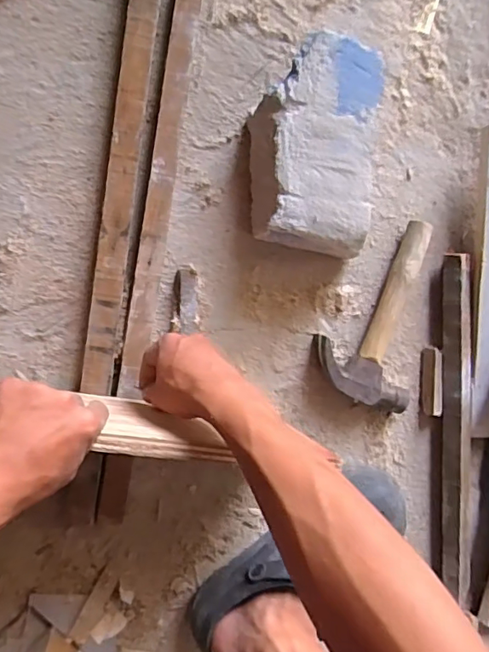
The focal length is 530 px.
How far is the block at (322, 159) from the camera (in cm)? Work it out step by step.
Edge pixels: (322, 31), (301, 249)
Real size across the view ≈ 23.3 cm
Size in the image = √((322 − 301)² + (249 − 31)²) = 219 px
Depth = focal length × real size / size in the image = 530 × 23.3 / 219 = 56.4 cm
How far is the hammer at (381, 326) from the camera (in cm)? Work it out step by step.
Edge pixels: (414, 220), (389, 413)
Real size across the view ≈ 22.2 cm
Size in the image = √((414 − 389)² + (413 − 220)²) = 195 px
Depth = focal length × real size / size in the image = 530 × 22.2 / 195 = 60.3 cm
